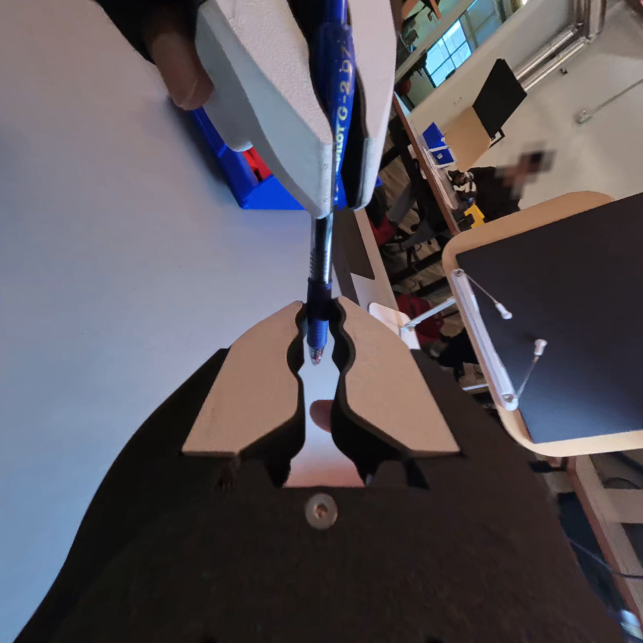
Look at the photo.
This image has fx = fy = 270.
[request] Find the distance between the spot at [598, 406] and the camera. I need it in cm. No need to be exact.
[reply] The camera is 33 cm from the spot at [598, 406].
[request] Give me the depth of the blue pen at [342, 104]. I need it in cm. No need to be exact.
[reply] Approximately 8 cm.
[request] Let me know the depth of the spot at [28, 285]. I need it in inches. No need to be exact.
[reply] The spot at [28, 285] sits about 7 in away.
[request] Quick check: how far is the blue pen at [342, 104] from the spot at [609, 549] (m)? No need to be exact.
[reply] Best guess: 1.81 m.
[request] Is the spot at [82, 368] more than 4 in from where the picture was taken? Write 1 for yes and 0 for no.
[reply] 1
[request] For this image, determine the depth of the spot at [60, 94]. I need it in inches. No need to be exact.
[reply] The spot at [60, 94] sits about 10 in away.
